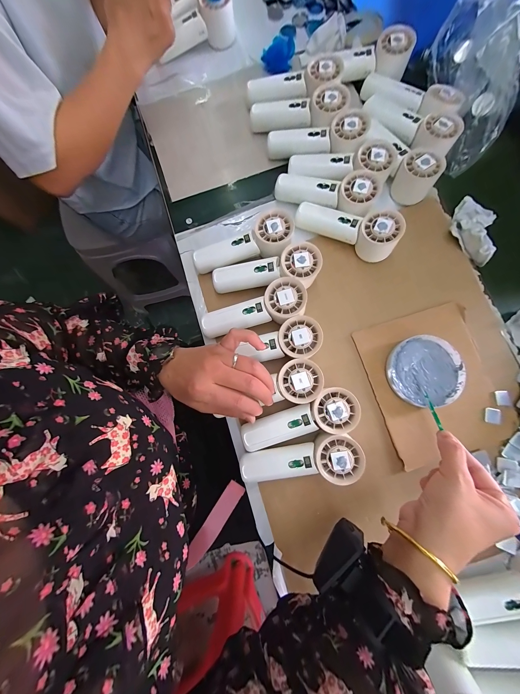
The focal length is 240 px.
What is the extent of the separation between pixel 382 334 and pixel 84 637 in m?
0.415

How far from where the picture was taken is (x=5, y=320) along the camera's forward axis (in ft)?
0.741

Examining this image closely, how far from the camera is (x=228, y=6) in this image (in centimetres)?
40.8

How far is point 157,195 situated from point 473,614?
35.57 inches

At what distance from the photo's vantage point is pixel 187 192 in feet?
1.367

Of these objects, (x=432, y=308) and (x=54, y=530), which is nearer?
(x=54, y=530)

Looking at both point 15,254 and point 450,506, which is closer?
point 450,506

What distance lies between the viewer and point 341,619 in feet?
0.735

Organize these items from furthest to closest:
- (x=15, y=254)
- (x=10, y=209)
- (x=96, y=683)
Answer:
(x=15, y=254)
(x=10, y=209)
(x=96, y=683)

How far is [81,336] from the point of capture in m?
0.316

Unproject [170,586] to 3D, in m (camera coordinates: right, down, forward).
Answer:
(-0.077, 0.208, 0.205)

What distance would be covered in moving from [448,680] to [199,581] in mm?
887

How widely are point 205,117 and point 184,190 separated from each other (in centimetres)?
16.2

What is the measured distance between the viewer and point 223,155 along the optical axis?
430 millimetres

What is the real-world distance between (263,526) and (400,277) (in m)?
0.425

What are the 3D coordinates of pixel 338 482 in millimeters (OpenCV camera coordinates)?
(94, 163, 284)

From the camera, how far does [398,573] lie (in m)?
0.211

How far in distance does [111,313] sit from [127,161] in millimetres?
361

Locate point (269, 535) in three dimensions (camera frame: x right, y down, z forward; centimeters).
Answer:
(1.4, 26.4, 33.1)

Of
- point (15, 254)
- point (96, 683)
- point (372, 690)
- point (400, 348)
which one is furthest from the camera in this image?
point (15, 254)

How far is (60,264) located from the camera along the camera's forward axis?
1.411 metres

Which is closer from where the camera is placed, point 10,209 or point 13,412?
point 13,412

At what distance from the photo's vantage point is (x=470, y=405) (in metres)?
0.342
